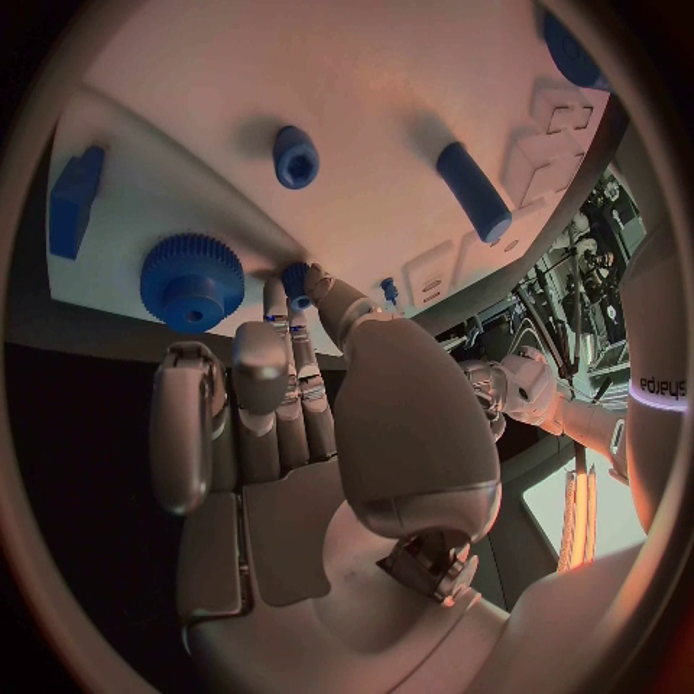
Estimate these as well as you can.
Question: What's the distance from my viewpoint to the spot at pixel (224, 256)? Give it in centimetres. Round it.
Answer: 8 centimetres

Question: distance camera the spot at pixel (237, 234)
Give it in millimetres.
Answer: 84 millimetres

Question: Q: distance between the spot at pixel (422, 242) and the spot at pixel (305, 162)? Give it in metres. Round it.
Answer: 0.12 metres

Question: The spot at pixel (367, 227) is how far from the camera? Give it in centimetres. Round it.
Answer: 11 centimetres

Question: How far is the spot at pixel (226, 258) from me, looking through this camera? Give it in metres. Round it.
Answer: 0.08 metres

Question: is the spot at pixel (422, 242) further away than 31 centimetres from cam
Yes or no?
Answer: No

